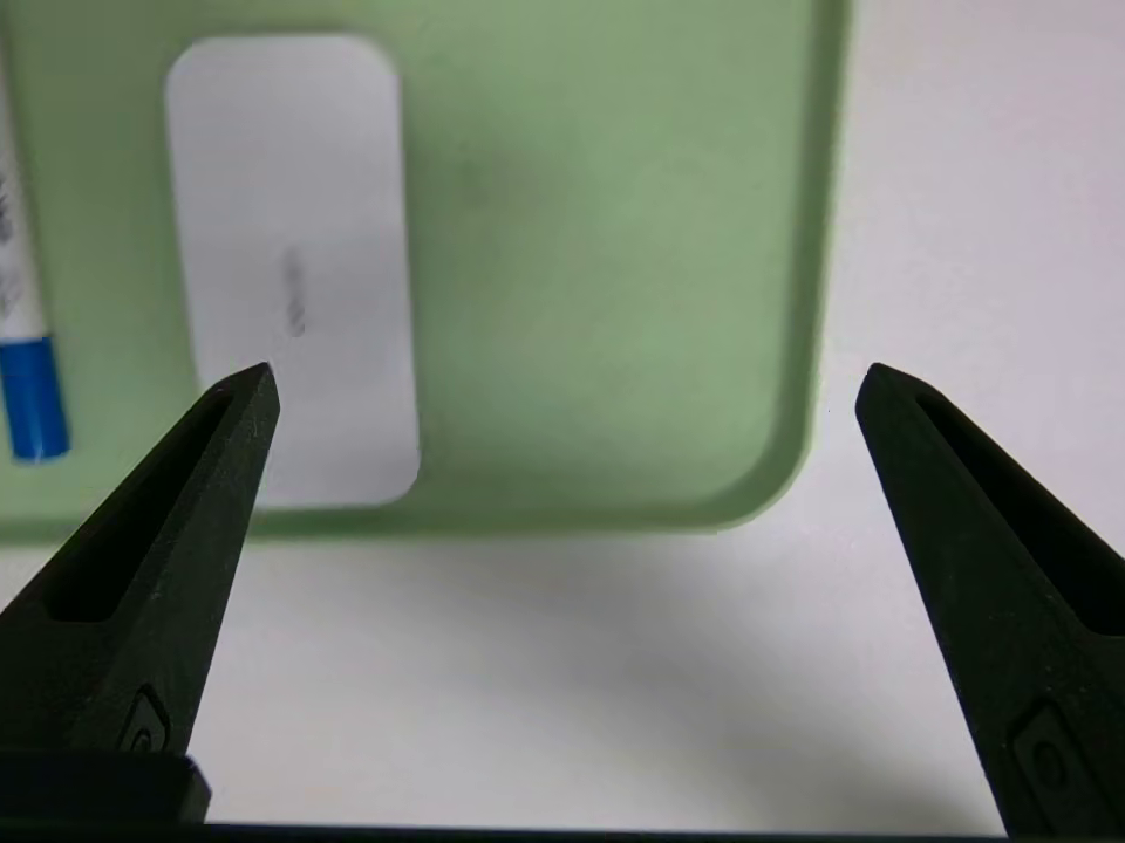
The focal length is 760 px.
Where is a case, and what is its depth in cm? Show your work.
Pixel: (292, 210)
Opposite edges: (182, 277), (408, 265)
Apparent span = √((408 - 182)² + (277 - 265)²) = 226 px
Actual span ≈ 6.1 cm
Depth = focal length · actual span / apparent span = 760 · 6.1 / 226 = 20.5 cm
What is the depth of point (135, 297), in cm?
23.4
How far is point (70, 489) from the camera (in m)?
0.252
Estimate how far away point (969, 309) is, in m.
0.246
